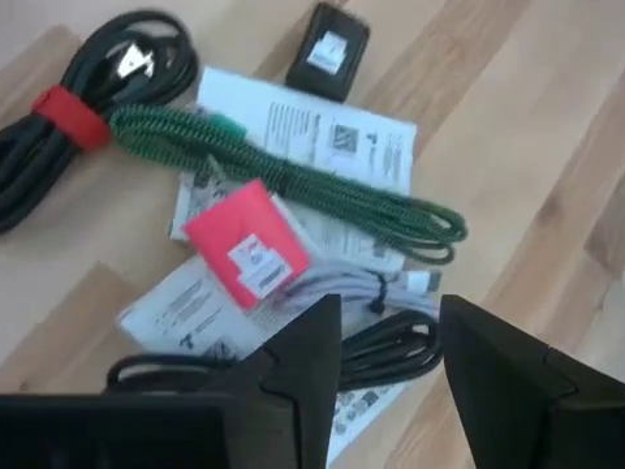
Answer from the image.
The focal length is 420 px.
> In the camera image, is it false that the red strap near column 52, row 119 isn't on the black adapter near column 327, row 51's left?
yes
> The red strap near column 52, row 119 never gets reached by a sideways scan starting at the image centre if the scan goes which way, right or left?
right
